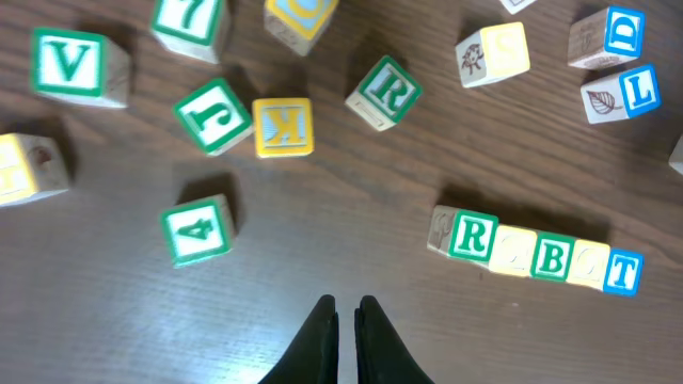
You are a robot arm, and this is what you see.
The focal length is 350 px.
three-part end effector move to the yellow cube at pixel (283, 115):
3.2 cm left; 2.7 cm up; 11.5 cm forward
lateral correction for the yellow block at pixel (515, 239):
right
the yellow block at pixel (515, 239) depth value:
22.1 cm
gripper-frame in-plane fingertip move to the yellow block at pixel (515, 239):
11.1 cm right; 5.2 cm down
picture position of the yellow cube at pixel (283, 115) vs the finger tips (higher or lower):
higher
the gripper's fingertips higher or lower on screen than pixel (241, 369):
higher
